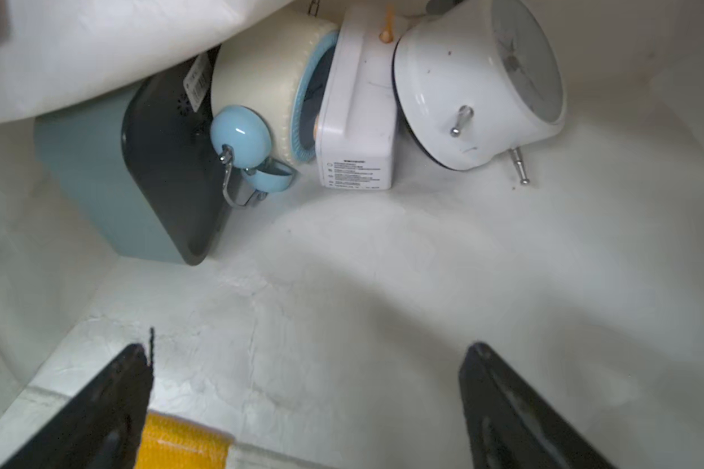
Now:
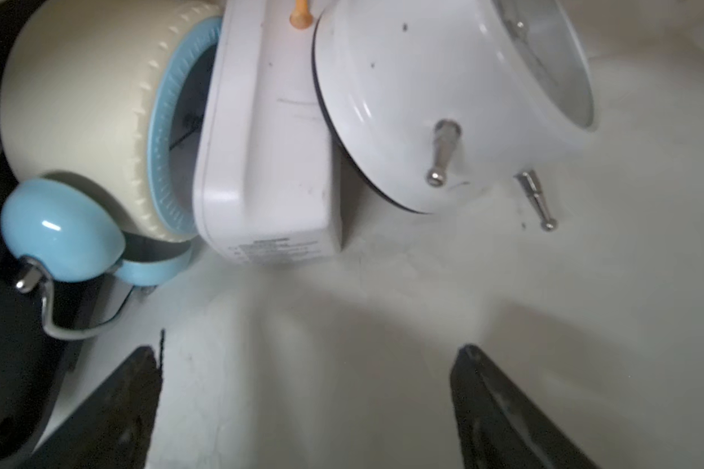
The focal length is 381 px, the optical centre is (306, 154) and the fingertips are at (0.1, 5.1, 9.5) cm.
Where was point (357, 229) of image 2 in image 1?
[401, 178]
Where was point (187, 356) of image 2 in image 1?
[287, 229]
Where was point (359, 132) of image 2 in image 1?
[414, 108]
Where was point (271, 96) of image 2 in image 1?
[364, 80]
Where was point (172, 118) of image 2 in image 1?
[307, 85]
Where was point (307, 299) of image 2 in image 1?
[366, 209]
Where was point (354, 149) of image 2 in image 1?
[410, 117]
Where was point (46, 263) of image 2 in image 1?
[234, 151]
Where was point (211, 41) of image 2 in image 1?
[332, 44]
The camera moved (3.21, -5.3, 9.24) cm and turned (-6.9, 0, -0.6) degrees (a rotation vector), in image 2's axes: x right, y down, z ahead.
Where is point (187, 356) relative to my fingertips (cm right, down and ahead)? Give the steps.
Match in image 1: (287, 229)
Lens distortion: small
With the camera's turn undone = (287, 229) rotated by (6.9, 0, 0.6) degrees = (287, 182)
Parallax in y = 182 - 356 = -174 px
Pixels from centre = 182 - 154 = 28 px
Depth = (focal length × move down - pixels from centre × move ahead) / parallax = (381 × (-5.3) - 28 × 9.24) / (-174) = (-2019.3 - 258.72) / (-174) = -2278.02 / (-174) = 13.1 cm
Right of the camera ≈ -4.1 cm
Down from the camera ≈ 6.5 cm
From the fingertips = (right, down, depth) - fingertips = (-4.1, 6.5, 13.1) - (0.1, 5.1, 9.5) = (-4.2, 1.4, 3.6) cm
If I closed now, would that point be between the fingertips? no
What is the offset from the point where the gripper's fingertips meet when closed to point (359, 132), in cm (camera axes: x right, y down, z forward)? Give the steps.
Match in image 1: (414, 108)
Lens distortion: small, but non-square pixels can throw off triangulation
Depth by eye ≈ 10.8 cm
Right of the camera = (x - centre x) × depth / focal length = (359 - 306) × 10.8 / 381 = 1.5 cm
Down from the camera = (y - centre y) × depth / focal length = (132 - 154) × 10.8 / 381 = -0.6 cm
From the fingertips = (right, down, depth) - fingertips = (1.5, -0.6, 10.8) - (0.1, 5.1, 9.5) = (1.4, -5.7, 1.3) cm
If I closed now, would that point be between the fingertips? no
